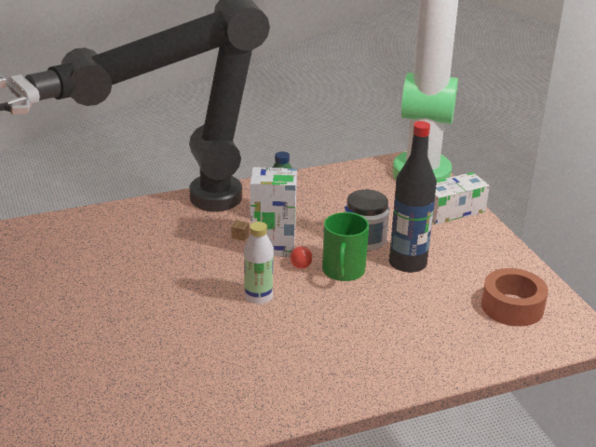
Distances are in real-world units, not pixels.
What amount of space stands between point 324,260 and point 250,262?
179 mm

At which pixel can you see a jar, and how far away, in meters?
(372, 213), 1.869 meters

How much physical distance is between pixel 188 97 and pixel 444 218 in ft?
8.653

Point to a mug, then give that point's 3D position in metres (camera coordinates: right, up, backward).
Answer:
(345, 250), at (0.088, -0.050, -1.792)

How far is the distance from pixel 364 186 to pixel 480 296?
0.446m

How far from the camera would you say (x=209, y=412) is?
1.524 meters

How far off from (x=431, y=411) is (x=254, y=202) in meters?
0.528

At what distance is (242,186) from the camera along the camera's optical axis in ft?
6.964

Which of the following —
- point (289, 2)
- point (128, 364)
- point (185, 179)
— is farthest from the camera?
point (289, 2)

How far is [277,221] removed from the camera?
1.850m

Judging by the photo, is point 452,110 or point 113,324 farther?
point 452,110

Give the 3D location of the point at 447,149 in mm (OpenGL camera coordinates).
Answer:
(636, 315, -4072)

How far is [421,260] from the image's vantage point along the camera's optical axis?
1851 millimetres

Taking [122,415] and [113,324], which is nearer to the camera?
[122,415]

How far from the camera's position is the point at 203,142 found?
197.4 centimetres

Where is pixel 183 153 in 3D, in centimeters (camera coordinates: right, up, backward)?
(-47.6, 29.3, -399.1)

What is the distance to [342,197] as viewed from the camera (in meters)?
2.092

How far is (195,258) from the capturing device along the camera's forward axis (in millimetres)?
1884

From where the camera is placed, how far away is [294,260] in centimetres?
183.9
